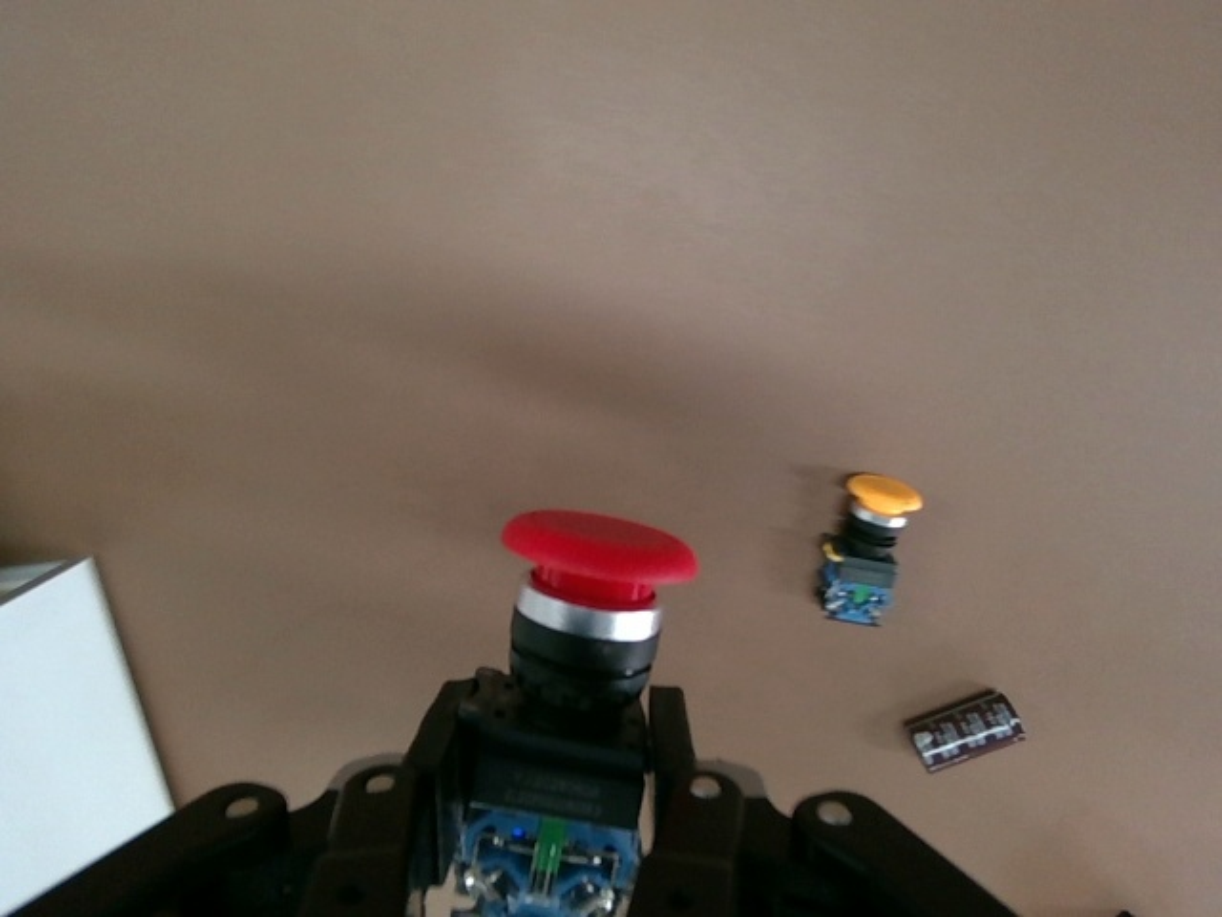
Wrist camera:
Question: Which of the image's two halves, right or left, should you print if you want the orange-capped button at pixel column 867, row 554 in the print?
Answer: right

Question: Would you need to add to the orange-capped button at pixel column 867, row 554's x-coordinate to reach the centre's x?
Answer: no

